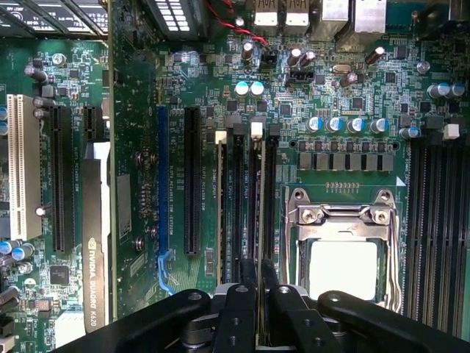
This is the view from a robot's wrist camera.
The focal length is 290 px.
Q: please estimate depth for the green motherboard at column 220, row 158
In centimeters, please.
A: 15.6 cm
